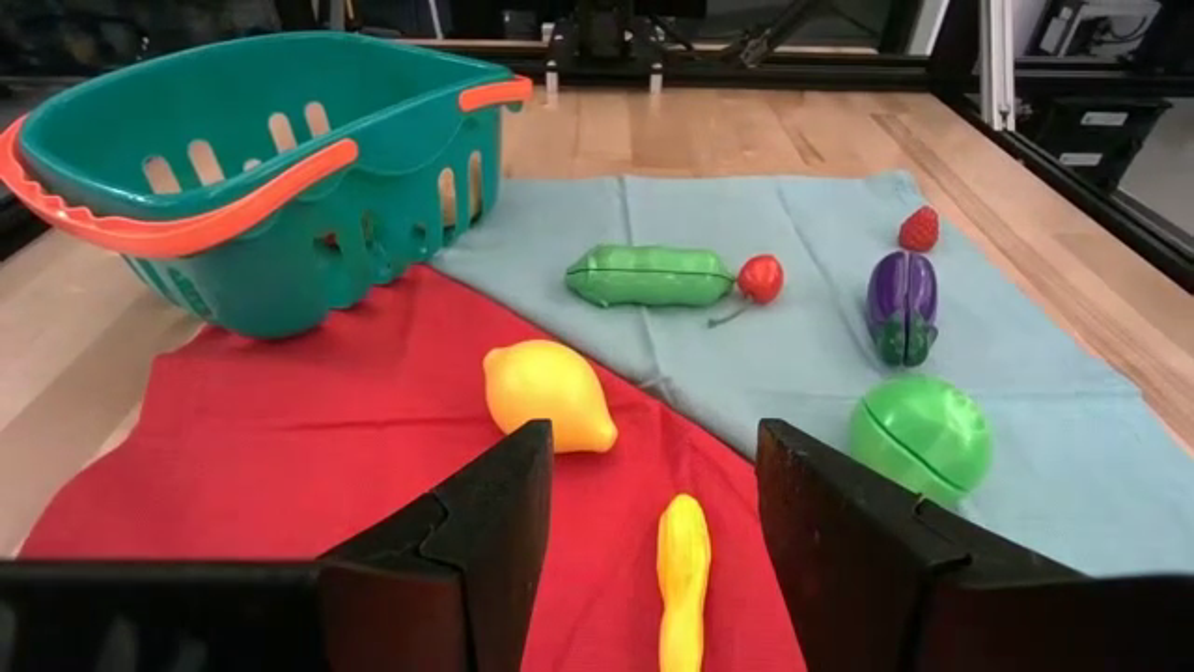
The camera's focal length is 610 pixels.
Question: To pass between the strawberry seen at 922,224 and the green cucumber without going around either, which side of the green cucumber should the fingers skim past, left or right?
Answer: right

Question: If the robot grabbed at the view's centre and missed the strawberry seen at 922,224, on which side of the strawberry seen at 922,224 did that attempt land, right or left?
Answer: left

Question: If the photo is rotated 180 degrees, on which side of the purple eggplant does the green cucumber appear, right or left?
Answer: right

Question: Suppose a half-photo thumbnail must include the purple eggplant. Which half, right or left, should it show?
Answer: right

